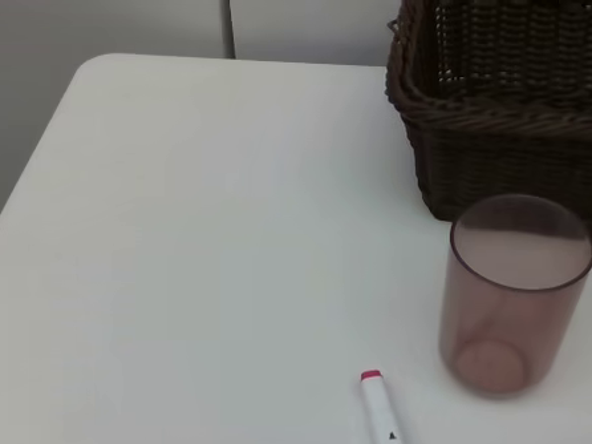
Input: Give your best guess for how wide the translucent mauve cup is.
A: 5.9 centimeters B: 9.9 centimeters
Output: A: 5.9 centimeters
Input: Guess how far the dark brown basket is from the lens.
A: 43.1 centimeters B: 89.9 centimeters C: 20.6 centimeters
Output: A: 43.1 centimeters
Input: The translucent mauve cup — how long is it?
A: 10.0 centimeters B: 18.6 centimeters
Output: A: 10.0 centimeters
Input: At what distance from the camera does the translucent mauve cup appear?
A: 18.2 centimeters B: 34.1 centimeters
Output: B: 34.1 centimeters
